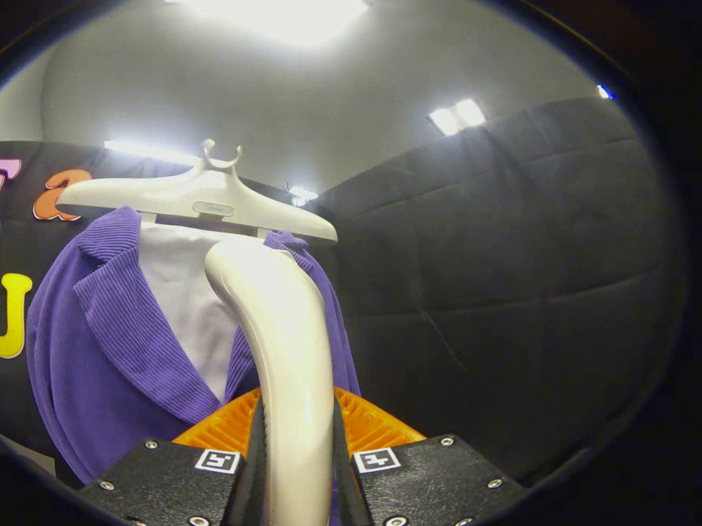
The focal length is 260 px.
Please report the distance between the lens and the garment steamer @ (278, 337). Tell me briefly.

Around 11.4 cm.

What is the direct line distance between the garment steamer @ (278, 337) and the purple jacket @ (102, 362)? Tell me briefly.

About 16.4 cm, straight-line.

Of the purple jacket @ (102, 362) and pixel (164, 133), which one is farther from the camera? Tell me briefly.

The farther one is pixel (164, 133).

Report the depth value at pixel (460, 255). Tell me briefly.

64.0 cm.

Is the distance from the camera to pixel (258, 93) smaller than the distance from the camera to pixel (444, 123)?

Yes

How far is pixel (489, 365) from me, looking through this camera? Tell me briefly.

Depth: 51.4 cm.

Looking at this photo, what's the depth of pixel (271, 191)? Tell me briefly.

It's 114.7 cm away.

